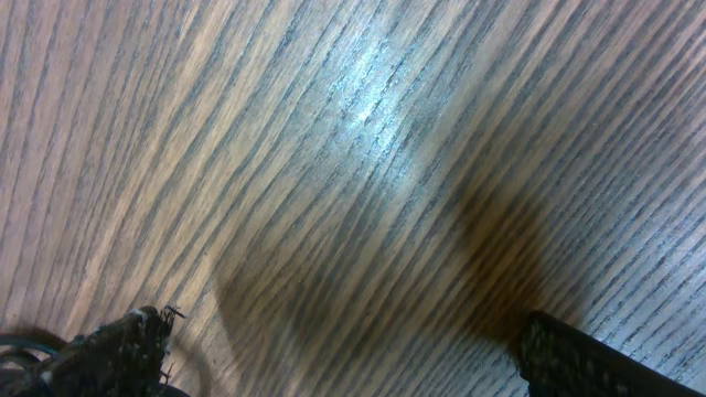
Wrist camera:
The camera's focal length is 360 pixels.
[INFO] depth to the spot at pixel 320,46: 9.9 centimetres
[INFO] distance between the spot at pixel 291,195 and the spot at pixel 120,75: 7.1 centimetres
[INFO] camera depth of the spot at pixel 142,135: 11.9 centimetres
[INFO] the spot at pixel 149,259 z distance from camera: 12.8 centimetres
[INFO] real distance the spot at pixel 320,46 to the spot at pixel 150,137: 6.5 centimetres
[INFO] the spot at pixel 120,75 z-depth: 11.8 centimetres
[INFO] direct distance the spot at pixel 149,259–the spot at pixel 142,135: 4.4 centimetres
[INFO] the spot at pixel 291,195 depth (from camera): 10.9 centimetres
